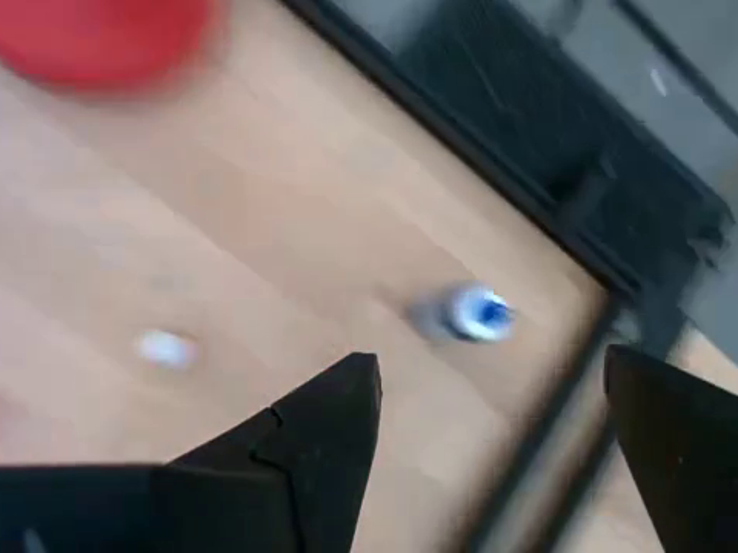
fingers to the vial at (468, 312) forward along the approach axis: 188mm
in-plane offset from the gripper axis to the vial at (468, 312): right: 3mm / down: 74mm
